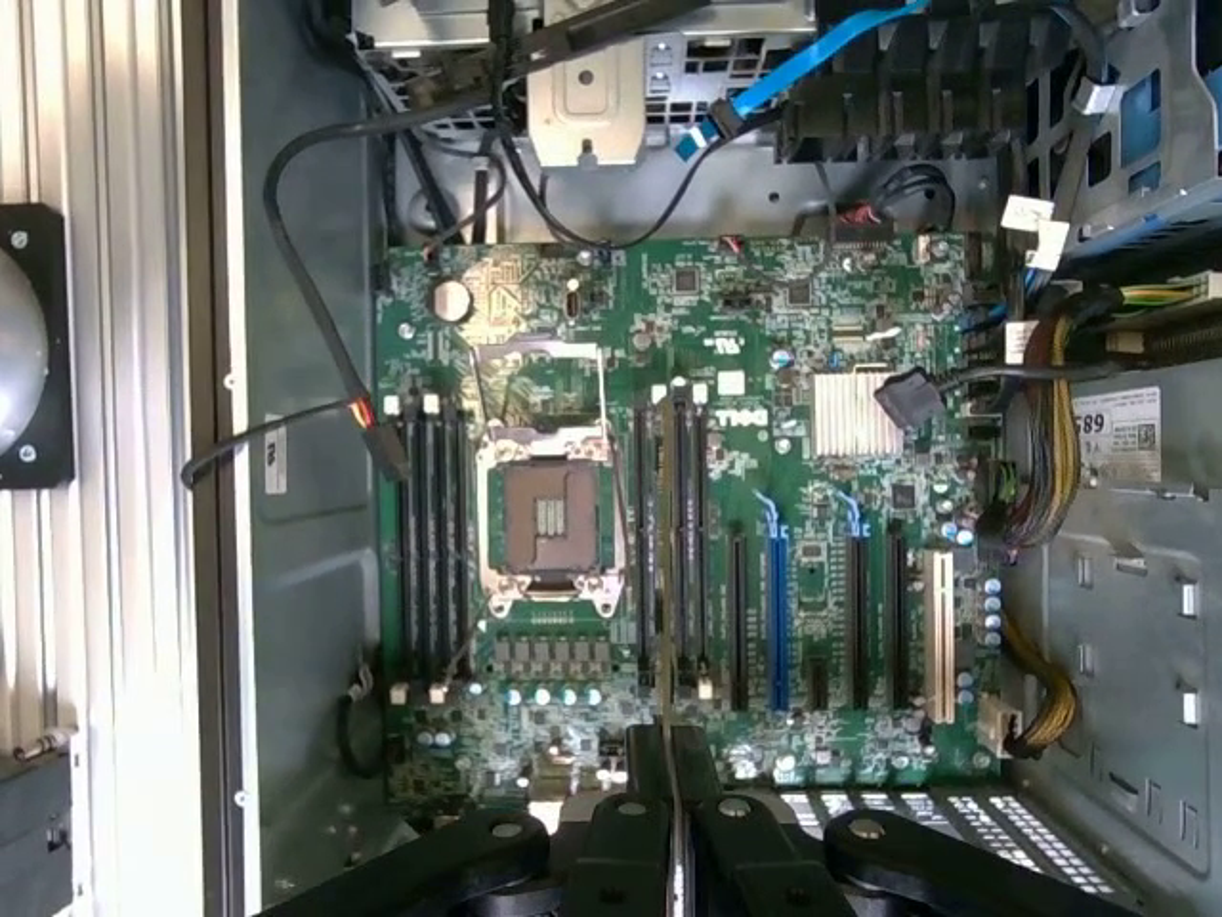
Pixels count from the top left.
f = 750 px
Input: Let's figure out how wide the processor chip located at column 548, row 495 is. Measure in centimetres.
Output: 4.8
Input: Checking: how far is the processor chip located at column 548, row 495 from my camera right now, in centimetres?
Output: 39.8
